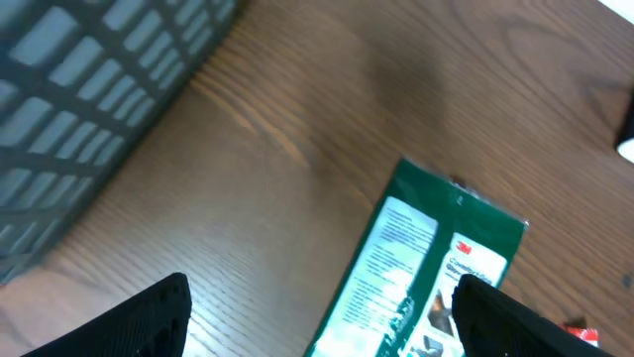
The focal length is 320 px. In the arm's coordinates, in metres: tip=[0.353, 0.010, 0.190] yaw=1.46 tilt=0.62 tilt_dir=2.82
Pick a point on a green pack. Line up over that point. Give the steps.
Green pack: pixel (435, 268)
Going straight down, the gripper lands at: (285, 249)
Error right in the picture ≈ 0.134 m
Error up in the picture ≈ -0.015 m
Picture right, in the arm's axes = (cos(yaw), sin(yaw)) = (cos(1.46), sin(1.46)) = (0.111, 0.994)
Picture up, in the arm's axes = (-sin(yaw), cos(yaw)) = (-0.994, 0.111)
Move = error right × picture right + error up × picture up = 0.134 × (0.111, 0.994) + (-0.015) × (-0.994, 0.111) = (0.030, 0.132) m
New position = tip + move = (0.353, 0.010) + (0.030, 0.132) = (0.383, 0.142) m
Distance to move = √(0.030² + 0.132²) = 0.135 m
Already lined up (within 0.02 m)? 0.135 ≥ 0.02, so no
